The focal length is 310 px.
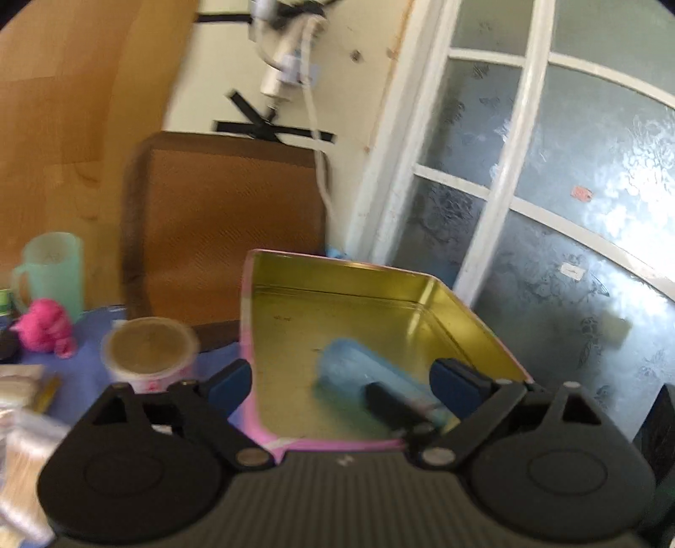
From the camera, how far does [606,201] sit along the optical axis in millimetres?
320

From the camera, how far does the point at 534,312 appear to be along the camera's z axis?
17.02 inches

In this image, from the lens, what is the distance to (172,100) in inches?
12.73

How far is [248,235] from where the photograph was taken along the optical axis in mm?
474

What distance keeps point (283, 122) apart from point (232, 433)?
0.50 metres

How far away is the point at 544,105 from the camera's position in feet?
1.18

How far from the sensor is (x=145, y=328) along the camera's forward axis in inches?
9.57

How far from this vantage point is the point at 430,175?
1.885 ft

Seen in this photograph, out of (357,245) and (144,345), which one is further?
(357,245)

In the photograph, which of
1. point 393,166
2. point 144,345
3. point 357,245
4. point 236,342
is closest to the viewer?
point 144,345

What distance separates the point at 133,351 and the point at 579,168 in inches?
23.03

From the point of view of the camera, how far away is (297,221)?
0.53 metres

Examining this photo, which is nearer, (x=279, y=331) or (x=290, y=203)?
(x=279, y=331)

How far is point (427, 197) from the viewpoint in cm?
59.1

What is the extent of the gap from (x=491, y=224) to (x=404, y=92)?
32.4cm

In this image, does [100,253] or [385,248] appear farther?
[385,248]

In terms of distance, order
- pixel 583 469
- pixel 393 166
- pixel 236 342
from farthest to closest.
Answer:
pixel 393 166 → pixel 236 342 → pixel 583 469

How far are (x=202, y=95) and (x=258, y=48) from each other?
0.12 m

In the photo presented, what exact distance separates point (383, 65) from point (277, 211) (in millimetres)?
380

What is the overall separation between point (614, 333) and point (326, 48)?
0.66 meters

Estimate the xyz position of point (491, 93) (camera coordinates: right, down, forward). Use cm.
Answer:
(26.4, -35.6, 44.2)

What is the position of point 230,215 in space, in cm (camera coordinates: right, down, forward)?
(-17.3, -11.2, 44.0)

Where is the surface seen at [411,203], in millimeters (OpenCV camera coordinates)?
(136, -178, 622)
